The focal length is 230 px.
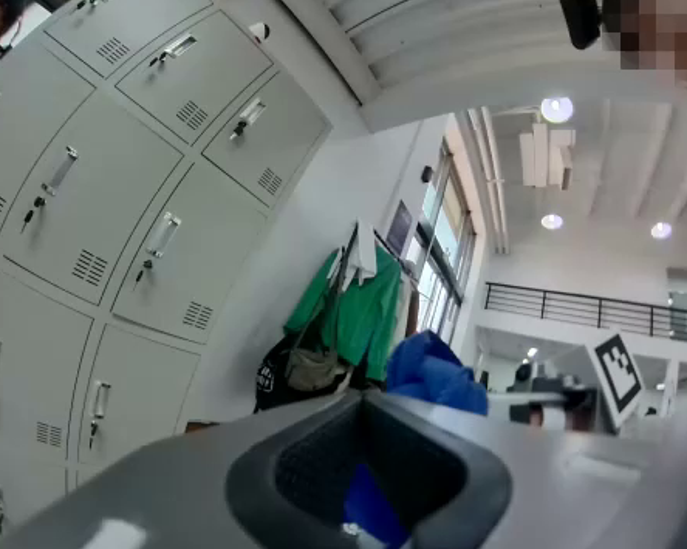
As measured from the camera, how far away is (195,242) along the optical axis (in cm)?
56.0

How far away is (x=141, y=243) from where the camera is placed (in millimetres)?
461

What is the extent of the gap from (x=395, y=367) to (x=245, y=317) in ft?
3.74

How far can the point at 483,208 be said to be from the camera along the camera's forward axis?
181.06 inches

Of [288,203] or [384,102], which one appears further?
[384,102]

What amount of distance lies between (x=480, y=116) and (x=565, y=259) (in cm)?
400.2

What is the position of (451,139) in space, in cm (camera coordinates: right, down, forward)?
(183.0, -233.4, 347.5)

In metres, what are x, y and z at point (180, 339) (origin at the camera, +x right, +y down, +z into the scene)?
(-0.441, 0.173, 0.548)

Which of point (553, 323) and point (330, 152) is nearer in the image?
point (330, 152)

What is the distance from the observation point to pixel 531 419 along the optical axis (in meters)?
0.10

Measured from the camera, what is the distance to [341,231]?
1.59m

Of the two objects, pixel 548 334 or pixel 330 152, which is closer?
pixel 330 152

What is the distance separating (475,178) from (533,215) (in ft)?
6.73

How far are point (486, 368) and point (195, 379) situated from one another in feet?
23.26

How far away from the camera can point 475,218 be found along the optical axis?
492.3cm

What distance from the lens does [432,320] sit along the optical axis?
3.80 meters

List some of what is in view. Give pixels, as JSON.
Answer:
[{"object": "cloth", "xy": [365, 517]}]

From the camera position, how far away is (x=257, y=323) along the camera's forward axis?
119.0 cm
